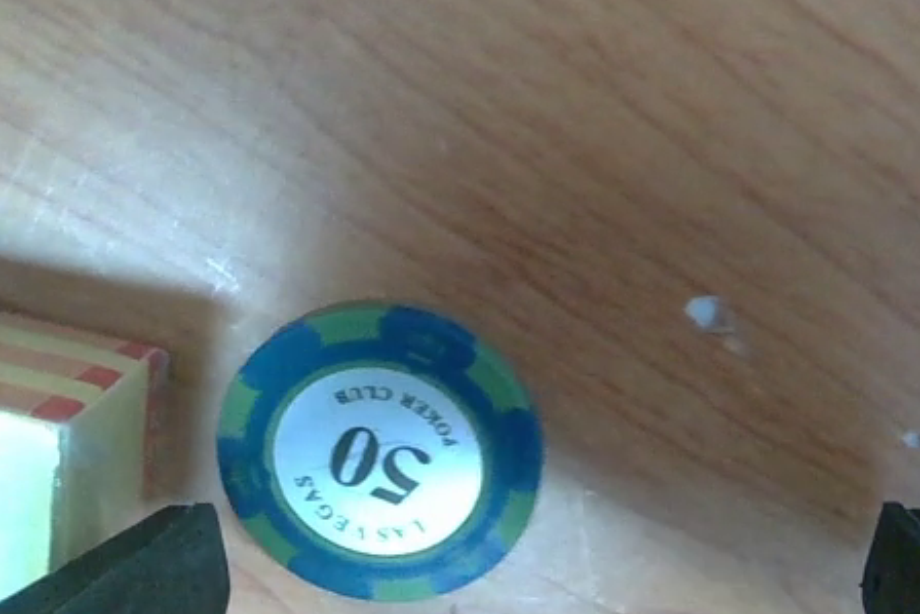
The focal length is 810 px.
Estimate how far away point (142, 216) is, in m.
0.093
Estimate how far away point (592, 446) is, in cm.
9.9
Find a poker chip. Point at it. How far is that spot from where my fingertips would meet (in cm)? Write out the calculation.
Where the fingertips would meet: pixel (543, 550), depth ≈ 9.5 cm
Poker chip: pixel (380, 440), depth ≈ 9.7 cm
Forward = object depth - fingertip depth = 9.7 - 9.5 = 0.2 cm
Right of the fingertips ≈ -2.0 cm
Down from the fingertips ≈ -1.3 cm
Distance = sqrt(forward^2 + right^2 + down^2) = sqrt(0.2^2 + (-2.0)^2 + (-1.3)^2) = 2.4 cm
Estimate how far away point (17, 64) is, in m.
0.089
